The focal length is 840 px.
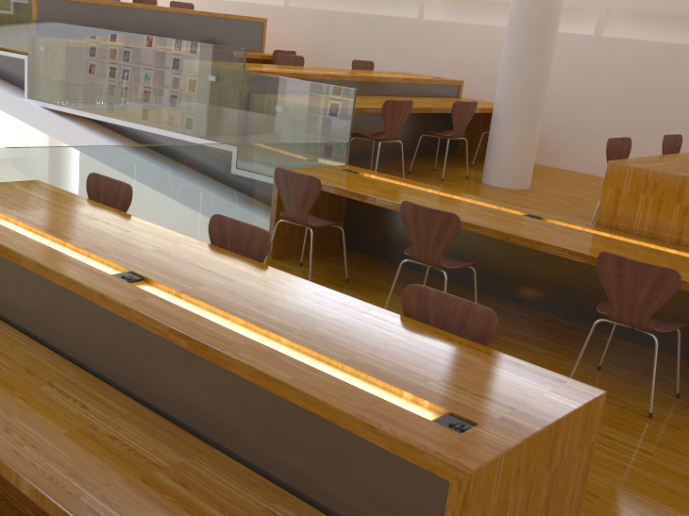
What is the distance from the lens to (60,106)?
7970 millimetres

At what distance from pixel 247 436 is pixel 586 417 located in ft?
3.21

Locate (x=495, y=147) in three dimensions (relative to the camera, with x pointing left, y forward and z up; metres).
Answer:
(-1.31, 7.33, 0.96)

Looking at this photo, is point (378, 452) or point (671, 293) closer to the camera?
point (378, 452)

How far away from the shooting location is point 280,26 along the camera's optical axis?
1131 centimetres

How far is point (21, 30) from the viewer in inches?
321

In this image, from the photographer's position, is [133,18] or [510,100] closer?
[510,100]

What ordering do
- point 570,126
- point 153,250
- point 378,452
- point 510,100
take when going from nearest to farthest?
1. point 378,452
2. point 153,250
3. point 510,100
4. point 570,126

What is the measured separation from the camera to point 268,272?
3267 mm

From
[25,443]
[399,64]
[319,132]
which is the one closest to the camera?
[25,443]

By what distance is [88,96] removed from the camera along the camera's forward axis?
772cm

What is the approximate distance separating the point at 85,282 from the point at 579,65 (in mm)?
7017

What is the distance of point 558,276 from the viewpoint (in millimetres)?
5118

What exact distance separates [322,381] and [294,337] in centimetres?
33

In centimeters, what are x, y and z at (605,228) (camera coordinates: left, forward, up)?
(-151, 489, 17)

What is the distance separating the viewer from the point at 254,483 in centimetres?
234

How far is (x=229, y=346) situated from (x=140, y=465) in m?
0.42

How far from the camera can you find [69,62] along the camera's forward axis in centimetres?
780

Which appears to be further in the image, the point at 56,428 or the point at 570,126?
the point at 570,126

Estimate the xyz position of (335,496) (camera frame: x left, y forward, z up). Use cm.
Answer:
(2, 223, -64)

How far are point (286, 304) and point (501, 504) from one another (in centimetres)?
111

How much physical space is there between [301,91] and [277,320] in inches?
150

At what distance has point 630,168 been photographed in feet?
15.8
